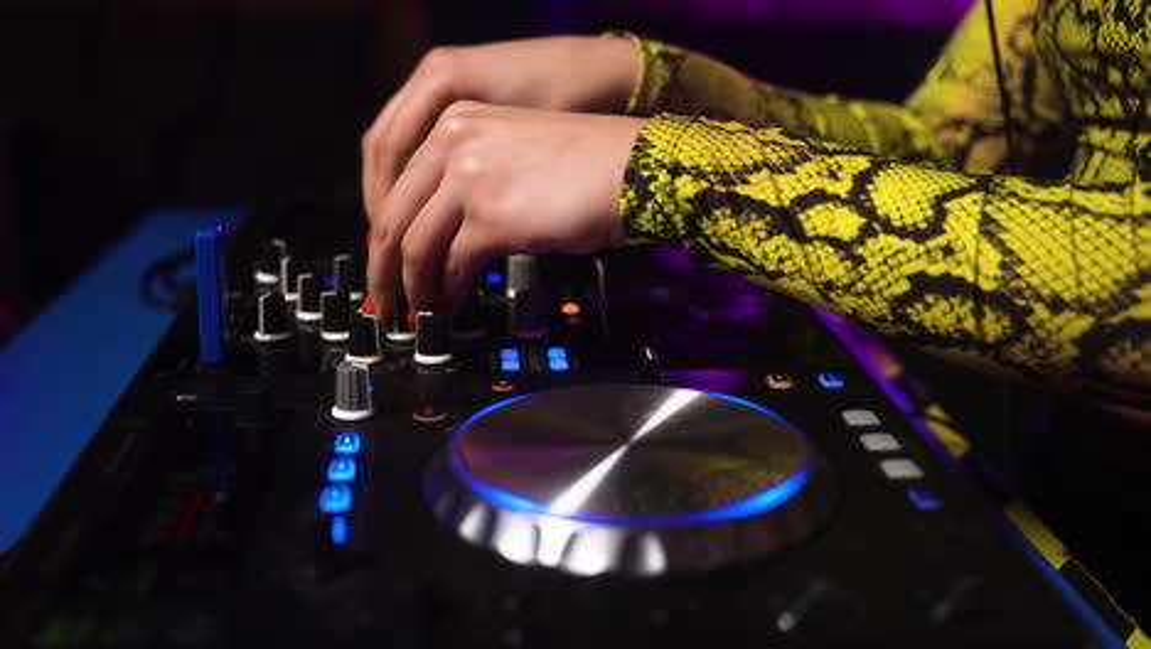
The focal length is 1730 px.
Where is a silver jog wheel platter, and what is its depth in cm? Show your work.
Position in the image: (630, 483)
Edge pixels: (429, 478), (827, 483)
Size in the image = √((827 − 429)² + (483 − 478)²) = 398 px
Real size ≈ 15.3 cm
Depth = focal length × real size / size in the image = 1730 × 15.3 / 398 = 66.5 cm
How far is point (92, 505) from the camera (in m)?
0.672
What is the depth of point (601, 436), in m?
0.695
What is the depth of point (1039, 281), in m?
0.738
